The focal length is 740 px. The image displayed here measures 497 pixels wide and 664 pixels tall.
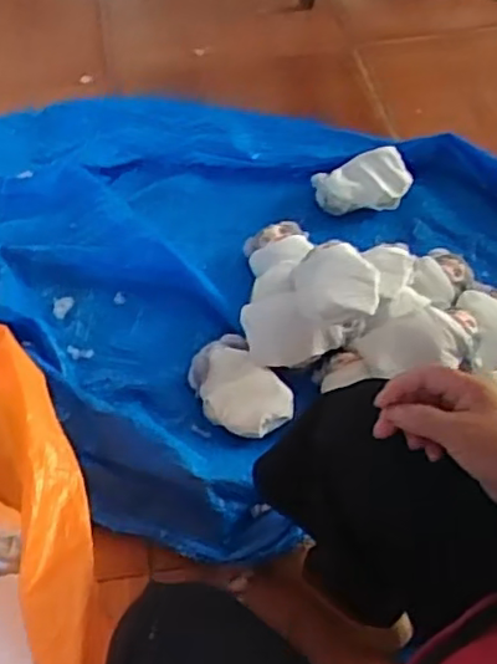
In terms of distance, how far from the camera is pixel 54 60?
185.7 centimetres

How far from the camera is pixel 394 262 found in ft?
3.81

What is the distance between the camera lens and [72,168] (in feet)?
4.77

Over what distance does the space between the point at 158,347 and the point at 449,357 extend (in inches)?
18.28

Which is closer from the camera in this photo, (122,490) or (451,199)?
(122,490)

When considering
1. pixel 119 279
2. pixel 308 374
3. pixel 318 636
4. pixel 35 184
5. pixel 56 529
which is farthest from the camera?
pixel 35 184

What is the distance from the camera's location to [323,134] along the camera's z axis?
1.50 m

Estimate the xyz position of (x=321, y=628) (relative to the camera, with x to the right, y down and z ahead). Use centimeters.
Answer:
(9.3, 38.0, 95.6)

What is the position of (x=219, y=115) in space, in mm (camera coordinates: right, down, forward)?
(-62, -457, 1552)

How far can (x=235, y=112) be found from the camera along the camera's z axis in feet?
5.16

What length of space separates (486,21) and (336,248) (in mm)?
976

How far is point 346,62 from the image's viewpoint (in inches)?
74.12

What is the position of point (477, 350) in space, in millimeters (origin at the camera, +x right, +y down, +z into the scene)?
(345, 27, 1131)

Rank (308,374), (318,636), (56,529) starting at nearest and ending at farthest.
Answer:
(56,529)
(318,636)
(308,374)

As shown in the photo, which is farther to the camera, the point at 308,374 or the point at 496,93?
the point at 496,93

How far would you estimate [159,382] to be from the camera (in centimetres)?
118.5

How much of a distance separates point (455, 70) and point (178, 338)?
89.9 centimetres

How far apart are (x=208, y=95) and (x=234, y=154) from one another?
1.532ft

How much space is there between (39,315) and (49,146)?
0.43m

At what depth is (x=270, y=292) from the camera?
1190 mm

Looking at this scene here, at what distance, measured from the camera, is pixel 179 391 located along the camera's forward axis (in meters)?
1.17

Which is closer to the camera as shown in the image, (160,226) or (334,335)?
(334,335)

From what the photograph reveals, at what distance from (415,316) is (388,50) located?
877 mm
